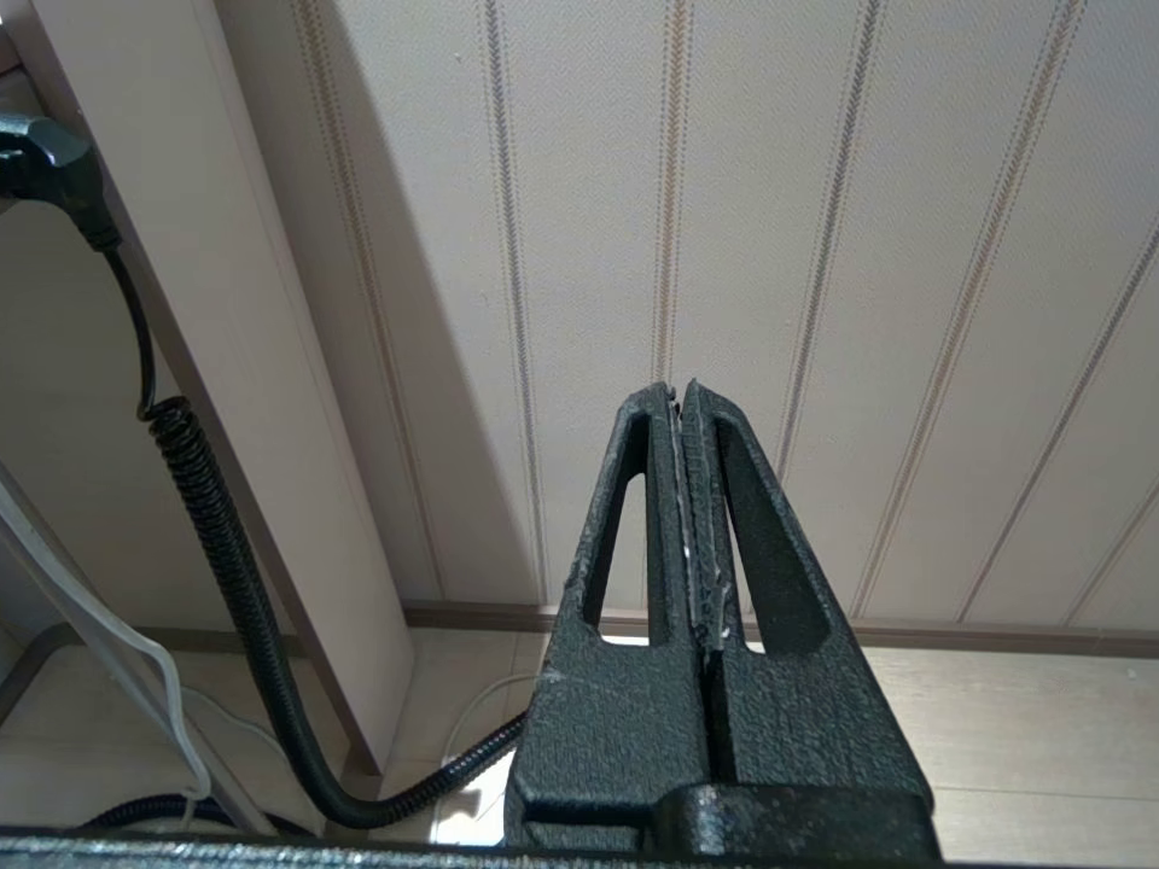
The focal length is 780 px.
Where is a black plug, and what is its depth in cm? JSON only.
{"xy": [39, 164], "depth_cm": 32.3}
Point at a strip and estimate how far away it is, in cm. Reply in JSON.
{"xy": [919, 448], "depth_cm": 66.6}
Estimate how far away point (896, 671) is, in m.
0.84
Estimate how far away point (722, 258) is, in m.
0.58
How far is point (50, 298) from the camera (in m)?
0.62
